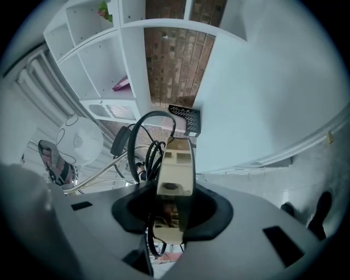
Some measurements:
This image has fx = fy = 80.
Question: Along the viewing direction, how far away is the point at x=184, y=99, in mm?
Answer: 803 millimetres from the camera.

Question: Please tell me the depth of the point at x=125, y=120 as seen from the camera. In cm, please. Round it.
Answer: About 72 centimetres from the camera.

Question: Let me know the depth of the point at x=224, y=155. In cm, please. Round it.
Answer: Depth: 31 centimetres.

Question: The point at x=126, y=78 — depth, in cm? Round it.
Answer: The point at x=126, y=78 sits about 46 centimetres away.

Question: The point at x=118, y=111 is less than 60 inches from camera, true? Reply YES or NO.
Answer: YES

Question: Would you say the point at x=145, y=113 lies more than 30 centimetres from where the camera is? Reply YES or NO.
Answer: YES

